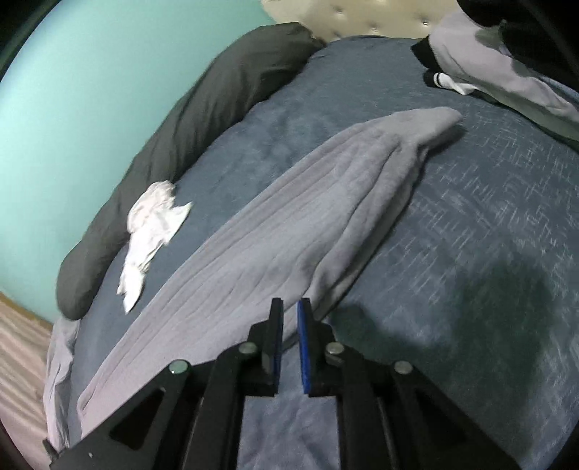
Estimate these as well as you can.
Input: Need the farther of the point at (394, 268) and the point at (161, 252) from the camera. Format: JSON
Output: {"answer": "point at (161, 252)"}
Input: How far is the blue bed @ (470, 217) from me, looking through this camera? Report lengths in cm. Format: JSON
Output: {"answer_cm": 11.9}
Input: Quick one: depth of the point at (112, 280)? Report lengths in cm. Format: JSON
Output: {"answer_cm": 62.9}
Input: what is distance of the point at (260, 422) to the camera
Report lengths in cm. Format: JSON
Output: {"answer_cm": 13.6}
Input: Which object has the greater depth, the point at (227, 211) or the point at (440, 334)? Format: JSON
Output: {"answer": "point at (227, 211)"}
